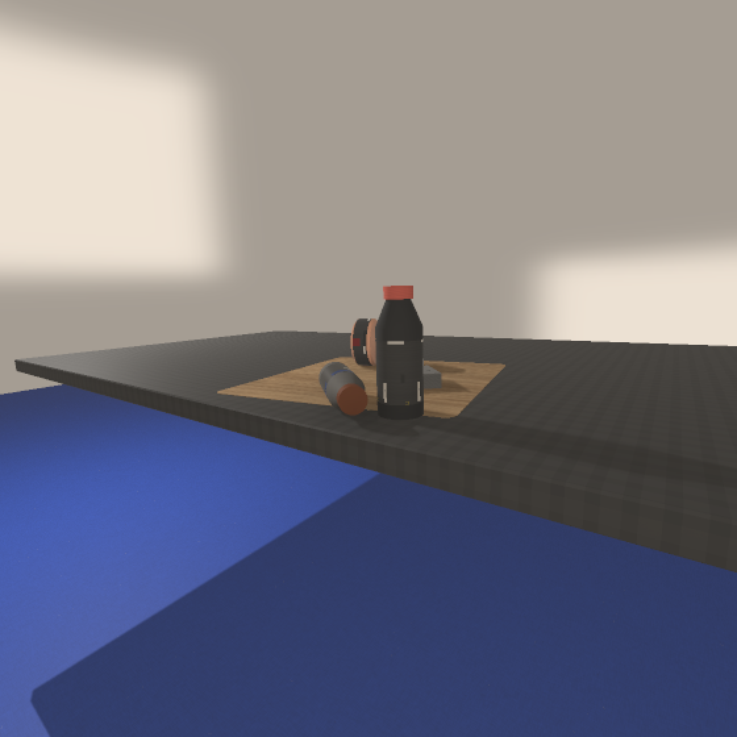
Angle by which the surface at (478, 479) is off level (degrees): 90 degrees
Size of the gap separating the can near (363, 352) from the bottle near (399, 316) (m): 0.248 metres
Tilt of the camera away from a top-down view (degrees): 80 degrees
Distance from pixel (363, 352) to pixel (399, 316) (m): 0.305 metres
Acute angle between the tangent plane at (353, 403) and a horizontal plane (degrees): 90 degrees
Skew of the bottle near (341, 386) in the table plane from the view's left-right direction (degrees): 77 degrees
